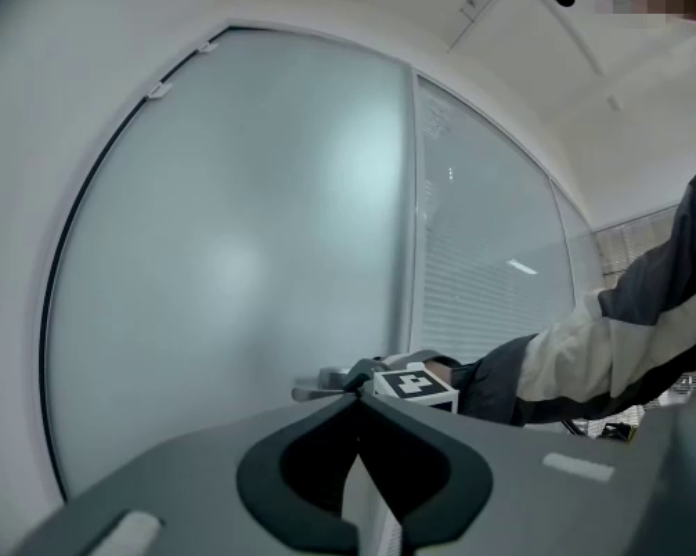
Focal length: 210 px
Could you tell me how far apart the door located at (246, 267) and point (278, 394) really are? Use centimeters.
Approx. 27.7 centimeters.
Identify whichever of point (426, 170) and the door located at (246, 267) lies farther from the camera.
Point (426, 170).
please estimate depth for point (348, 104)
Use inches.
Approx. 24.1 inches.
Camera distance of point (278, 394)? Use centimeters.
Approx. 38.5 centimeters.
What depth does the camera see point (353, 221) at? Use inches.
Approx. 20.4 inches.
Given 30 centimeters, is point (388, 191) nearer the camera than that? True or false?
False.
